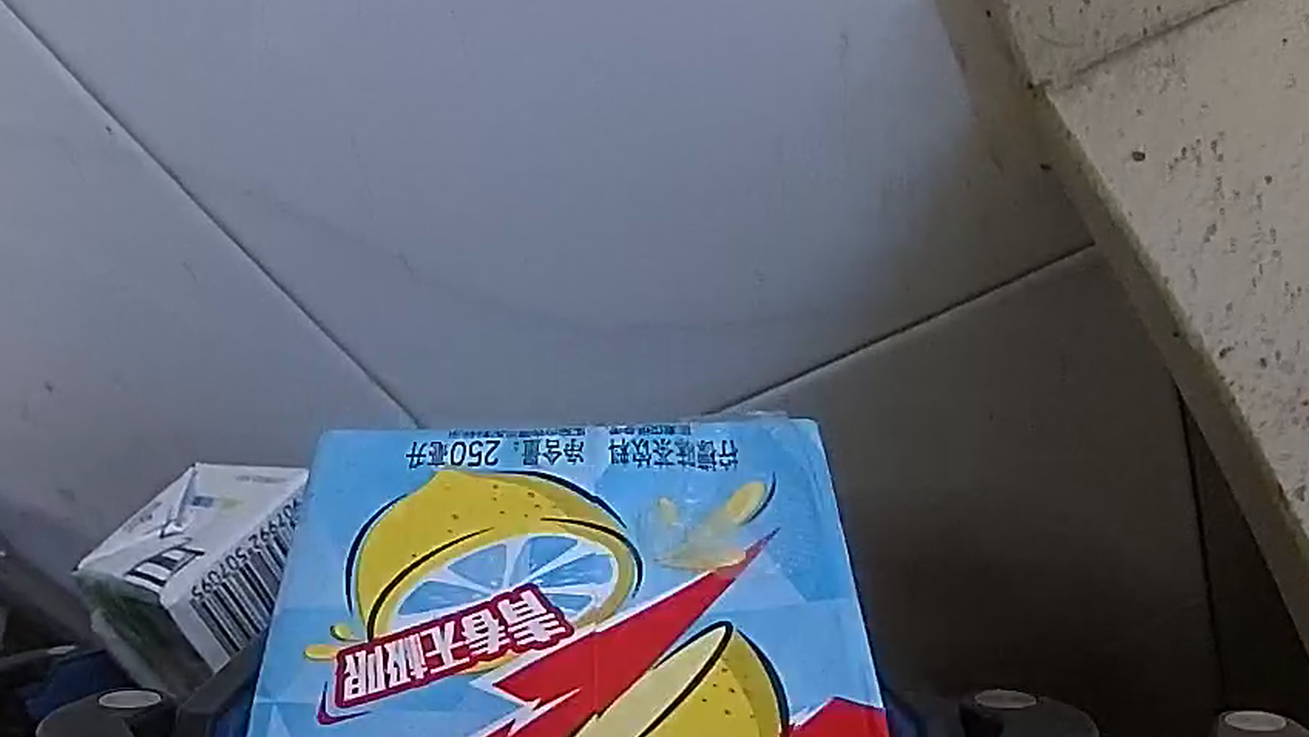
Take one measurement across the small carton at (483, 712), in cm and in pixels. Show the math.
True span ≈ 5.9 cm
Edges: (248, 721), (881, 697)
Apparent span = √((881 - 248)² + (721 - 697)²) = 633 px
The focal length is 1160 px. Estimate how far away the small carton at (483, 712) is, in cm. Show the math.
Distance = focal length · true span / apparent span = 1160 · 5.9 / 633 = 10.8 cm
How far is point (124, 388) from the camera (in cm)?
34.0
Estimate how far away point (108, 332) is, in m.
0.323
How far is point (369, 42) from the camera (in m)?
0.265
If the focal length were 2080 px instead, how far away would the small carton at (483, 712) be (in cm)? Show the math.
Distance = focal length · true span / apparent span = 2080 · 5.9 / 633 = 19.4 cm
